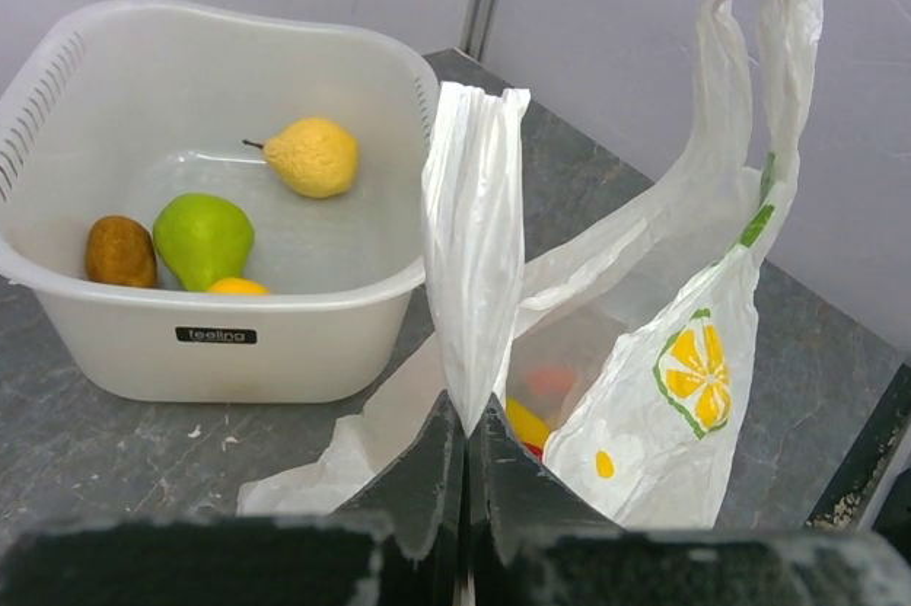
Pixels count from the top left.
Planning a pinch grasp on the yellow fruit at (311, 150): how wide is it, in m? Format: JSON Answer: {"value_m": 0.07}
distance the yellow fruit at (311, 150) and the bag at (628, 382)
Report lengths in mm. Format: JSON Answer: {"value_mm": 406}
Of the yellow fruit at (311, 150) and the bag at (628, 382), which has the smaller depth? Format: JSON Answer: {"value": "bag"}
